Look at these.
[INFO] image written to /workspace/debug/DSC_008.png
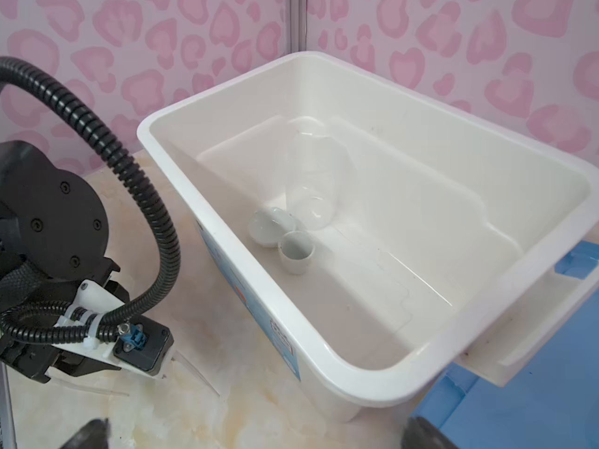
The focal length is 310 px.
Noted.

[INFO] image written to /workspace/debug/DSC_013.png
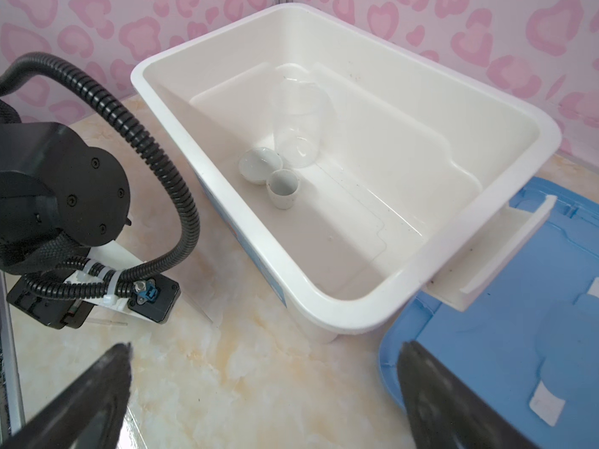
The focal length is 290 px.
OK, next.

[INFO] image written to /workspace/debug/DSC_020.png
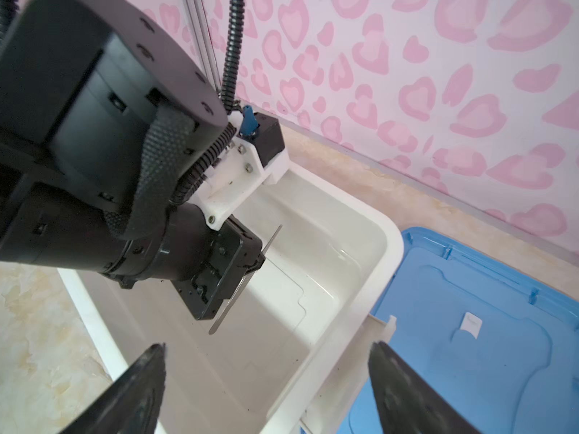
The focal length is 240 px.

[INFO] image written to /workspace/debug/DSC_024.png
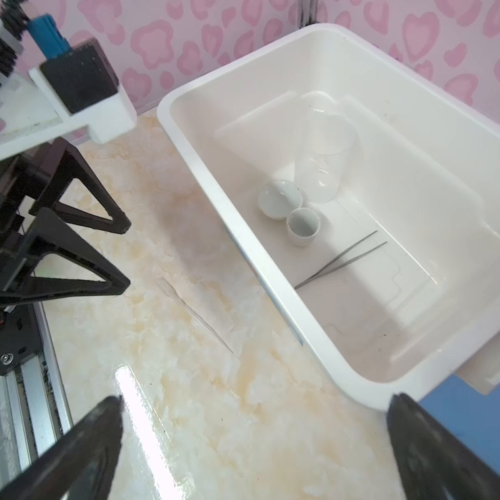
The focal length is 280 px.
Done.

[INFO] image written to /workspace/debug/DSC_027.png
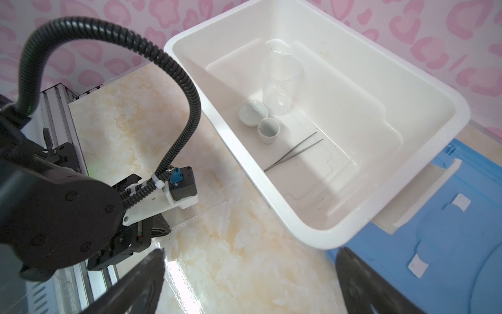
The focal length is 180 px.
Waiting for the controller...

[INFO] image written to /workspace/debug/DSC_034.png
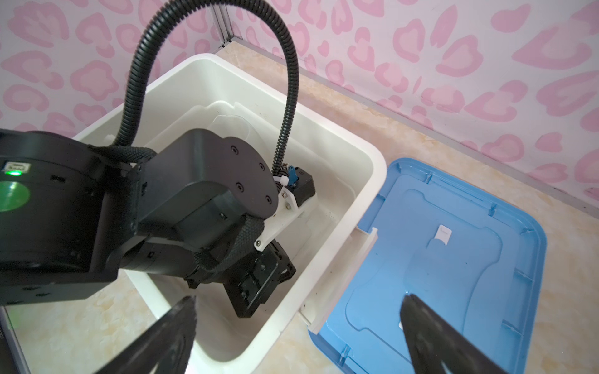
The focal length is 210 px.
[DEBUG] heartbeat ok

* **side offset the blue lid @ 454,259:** right: 0.243 metres
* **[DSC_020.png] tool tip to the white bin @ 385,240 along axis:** 0.120 metres
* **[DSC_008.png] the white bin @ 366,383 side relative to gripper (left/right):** right
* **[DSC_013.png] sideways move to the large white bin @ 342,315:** right: 0.041 metres
